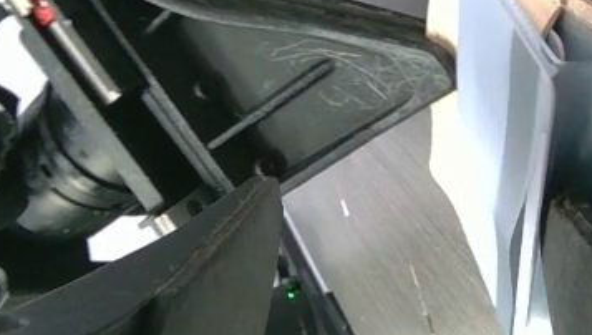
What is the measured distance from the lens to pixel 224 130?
21.7 cm

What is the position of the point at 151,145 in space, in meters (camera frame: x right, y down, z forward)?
(-0.041, -0.007, 0.223)

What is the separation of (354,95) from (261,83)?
0.029m

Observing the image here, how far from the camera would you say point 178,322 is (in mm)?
92

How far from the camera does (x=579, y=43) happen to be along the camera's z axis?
121mm

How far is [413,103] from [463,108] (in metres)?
0.020

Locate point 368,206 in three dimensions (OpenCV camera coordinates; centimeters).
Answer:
(3.5, 1.8, 33.4)

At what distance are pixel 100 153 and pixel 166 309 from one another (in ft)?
0.555

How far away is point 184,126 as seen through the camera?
214 mm

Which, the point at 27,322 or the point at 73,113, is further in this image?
the point at 73,113

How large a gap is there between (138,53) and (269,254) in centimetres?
9.4

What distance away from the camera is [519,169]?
13.9 centimetres

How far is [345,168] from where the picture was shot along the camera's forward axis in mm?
360

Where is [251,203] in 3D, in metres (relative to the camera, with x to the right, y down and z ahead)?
(-0.007, 0.006, 0.129)

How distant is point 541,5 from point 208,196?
126mm

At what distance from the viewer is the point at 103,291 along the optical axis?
9.3 centimetres

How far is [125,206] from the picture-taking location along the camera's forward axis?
0.282 metres

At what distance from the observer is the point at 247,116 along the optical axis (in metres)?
0.213

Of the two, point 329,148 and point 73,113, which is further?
point 73,113

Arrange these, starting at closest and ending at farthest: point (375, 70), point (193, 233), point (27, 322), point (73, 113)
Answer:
point (27, 322) → point (193, 233) → point (375, 70) → point (73, 113)

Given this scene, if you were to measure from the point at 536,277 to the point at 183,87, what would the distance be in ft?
0.389

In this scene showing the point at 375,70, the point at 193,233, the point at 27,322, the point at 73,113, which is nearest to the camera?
the point at 27,322

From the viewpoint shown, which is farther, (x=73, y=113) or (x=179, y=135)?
(x=73, y=113)
